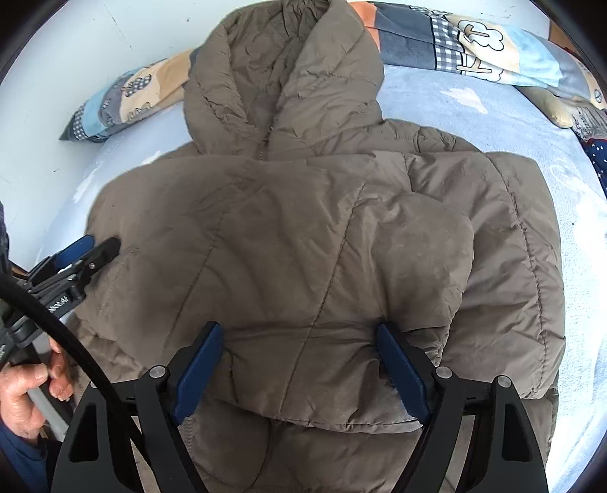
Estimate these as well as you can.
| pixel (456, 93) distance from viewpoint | 11 inches |
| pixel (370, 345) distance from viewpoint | 4 inches |
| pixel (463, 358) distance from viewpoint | 4 inches |
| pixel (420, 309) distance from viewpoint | 4 inches |
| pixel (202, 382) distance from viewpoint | 3 inches |
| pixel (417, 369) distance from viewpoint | 3 inches |
